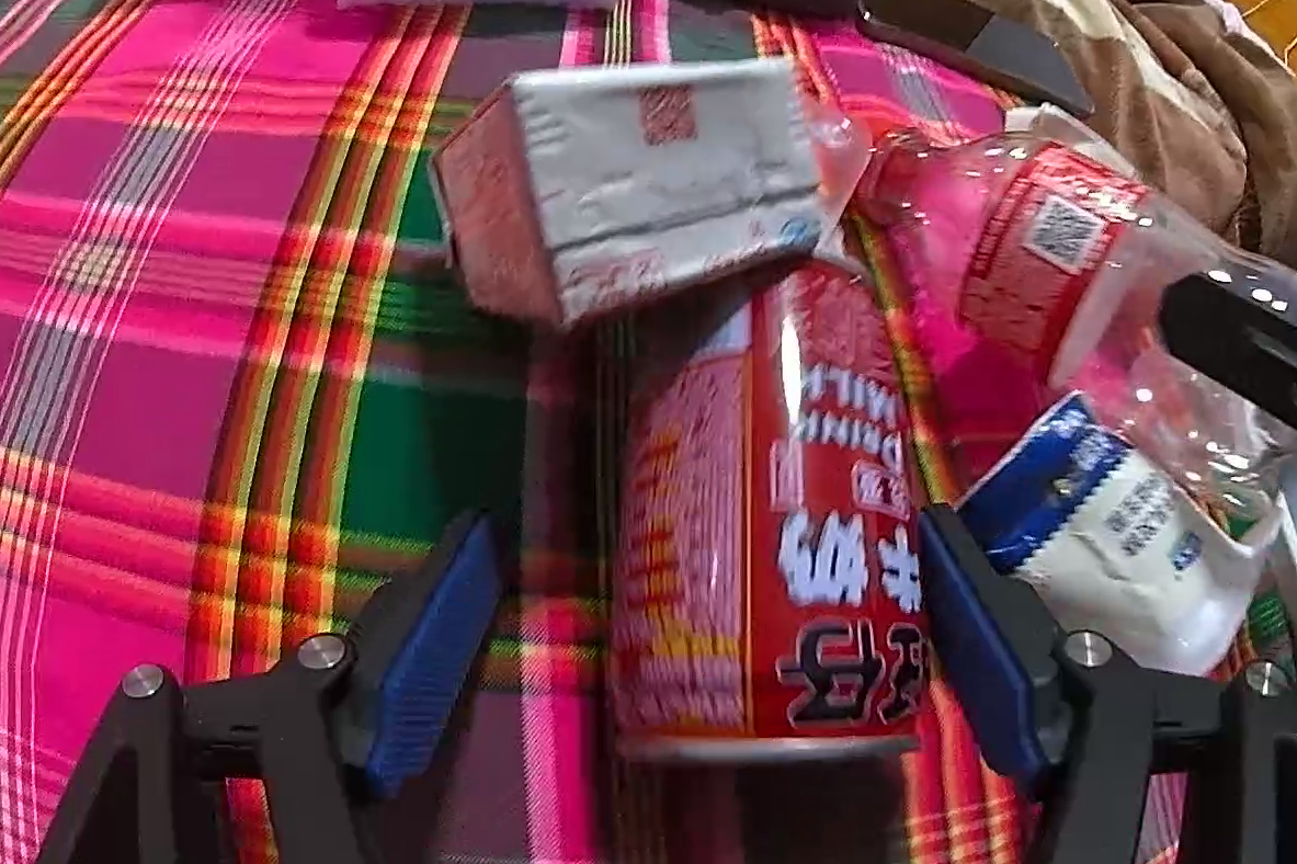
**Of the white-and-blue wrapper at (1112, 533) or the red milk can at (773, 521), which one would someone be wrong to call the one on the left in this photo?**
the white-and-blue wrapper

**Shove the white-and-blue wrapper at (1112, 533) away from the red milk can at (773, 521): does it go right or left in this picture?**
right

